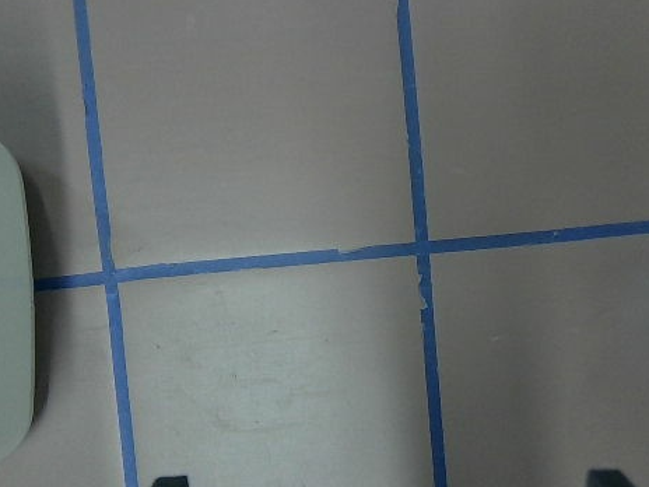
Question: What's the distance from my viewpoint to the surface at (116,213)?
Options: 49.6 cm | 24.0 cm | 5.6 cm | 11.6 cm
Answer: 49.6 cm

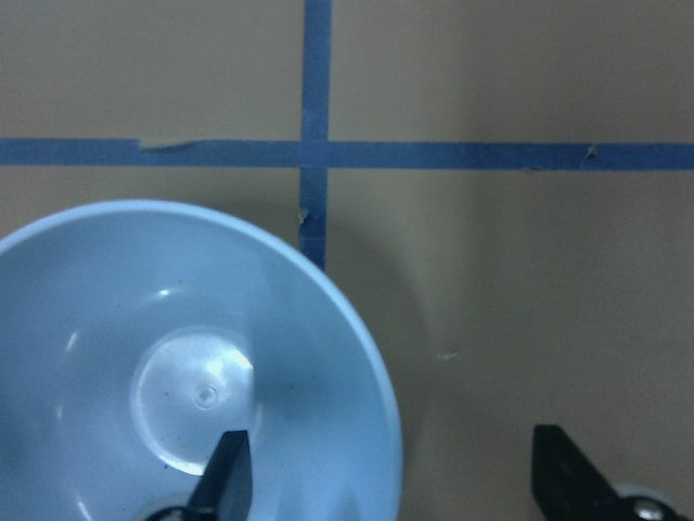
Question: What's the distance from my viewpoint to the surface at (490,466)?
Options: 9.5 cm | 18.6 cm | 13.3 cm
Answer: 18.6 cm

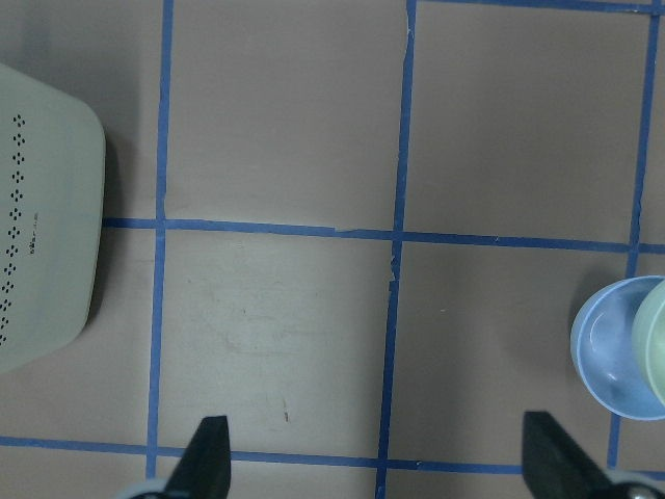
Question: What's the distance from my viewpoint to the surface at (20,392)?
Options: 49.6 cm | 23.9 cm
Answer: 49.6 cm

